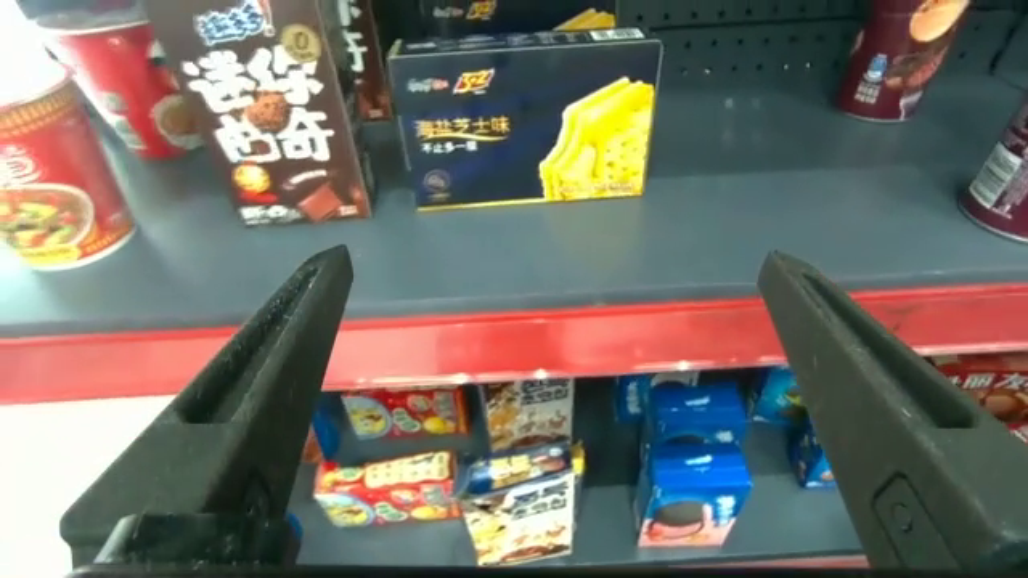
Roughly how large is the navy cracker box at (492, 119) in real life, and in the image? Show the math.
Actual size ≈ 15.7 cm
Endpoints: (398, 125), (653, 111)
Apparent size = √((653 - 398)² + (125 - 111)²) = 255 px
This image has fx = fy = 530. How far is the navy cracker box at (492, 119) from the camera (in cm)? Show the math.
Depth = focal length × actual size / apparent size = 530 × 15.7 / 255 = 32.6 cm
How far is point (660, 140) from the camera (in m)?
0.429
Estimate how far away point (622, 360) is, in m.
0.298
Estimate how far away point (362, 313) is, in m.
0.297
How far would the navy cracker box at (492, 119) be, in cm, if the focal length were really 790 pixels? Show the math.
Depth = focal length × actual size / apparent size = 790 × 15.7 / 255 = 48.6 cm
